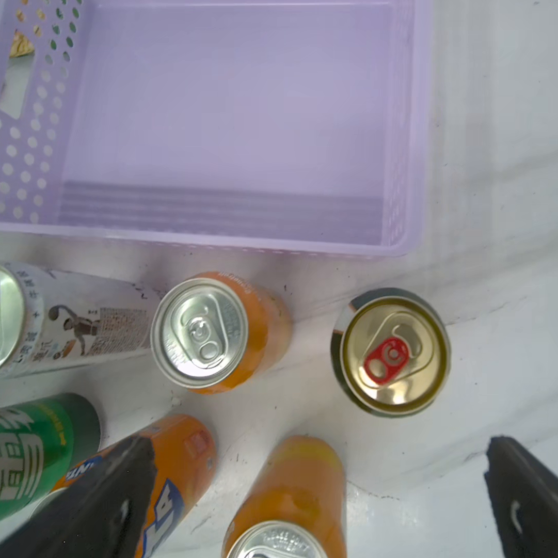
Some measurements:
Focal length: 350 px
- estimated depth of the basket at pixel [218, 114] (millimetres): 326
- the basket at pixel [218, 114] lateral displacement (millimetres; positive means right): -100
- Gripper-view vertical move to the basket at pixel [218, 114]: up
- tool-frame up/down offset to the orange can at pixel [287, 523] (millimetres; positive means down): +96
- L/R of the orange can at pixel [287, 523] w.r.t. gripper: left
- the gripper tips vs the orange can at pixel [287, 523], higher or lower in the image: higher
